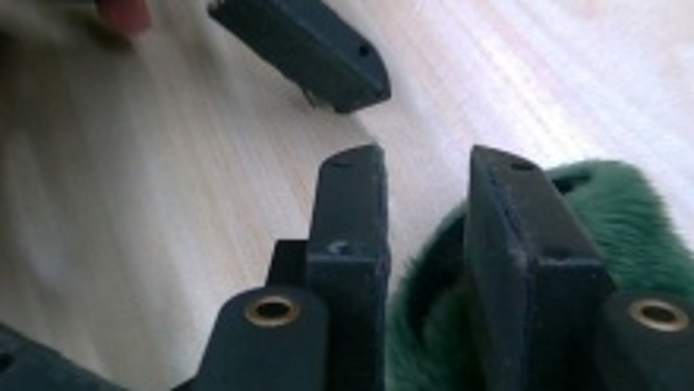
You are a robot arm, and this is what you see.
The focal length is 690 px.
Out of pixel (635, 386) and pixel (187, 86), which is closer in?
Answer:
pixel (635, 386)
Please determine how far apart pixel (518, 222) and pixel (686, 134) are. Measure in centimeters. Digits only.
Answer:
9.6
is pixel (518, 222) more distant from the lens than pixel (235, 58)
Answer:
No
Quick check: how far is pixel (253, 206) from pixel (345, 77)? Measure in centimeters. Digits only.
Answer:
3.8
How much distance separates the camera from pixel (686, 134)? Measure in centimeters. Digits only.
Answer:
15.6
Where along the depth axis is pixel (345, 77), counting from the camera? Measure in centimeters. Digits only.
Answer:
15.4
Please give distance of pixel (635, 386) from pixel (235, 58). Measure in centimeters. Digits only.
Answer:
14.5
